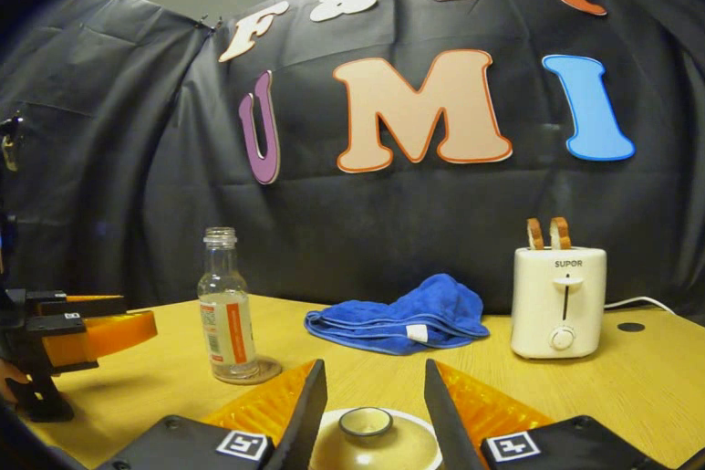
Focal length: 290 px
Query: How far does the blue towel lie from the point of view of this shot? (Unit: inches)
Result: 19.4 in.
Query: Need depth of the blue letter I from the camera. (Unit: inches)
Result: 19.0 in.
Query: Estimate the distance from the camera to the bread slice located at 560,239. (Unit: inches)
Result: 16.5 in.
